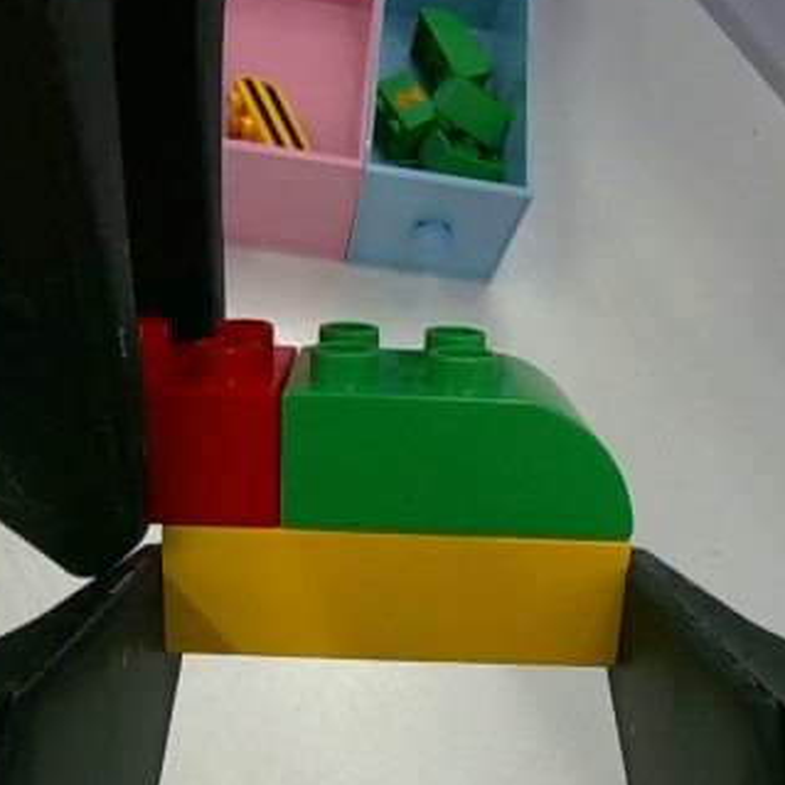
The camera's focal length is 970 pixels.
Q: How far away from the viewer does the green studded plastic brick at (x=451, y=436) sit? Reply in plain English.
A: The scene depth at the green studded plastic brick at (x=451, y=436) is 5.0 inches.
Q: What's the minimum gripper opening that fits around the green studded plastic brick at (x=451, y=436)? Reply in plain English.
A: For the green studded plastic brick at (x=451, y=436), the width is 1.6 inches.
